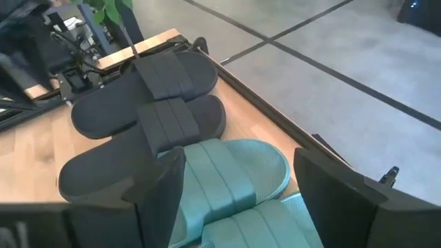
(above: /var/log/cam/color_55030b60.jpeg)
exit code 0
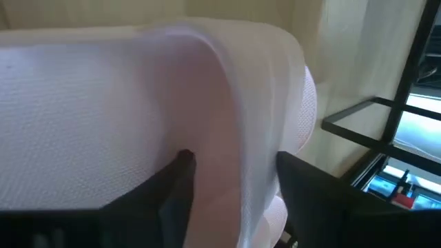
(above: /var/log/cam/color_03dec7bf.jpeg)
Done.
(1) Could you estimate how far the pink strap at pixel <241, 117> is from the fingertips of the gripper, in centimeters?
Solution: Approx. 3 cm.
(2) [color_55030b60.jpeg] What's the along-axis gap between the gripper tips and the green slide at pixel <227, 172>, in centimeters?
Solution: Approx. 10 cm.
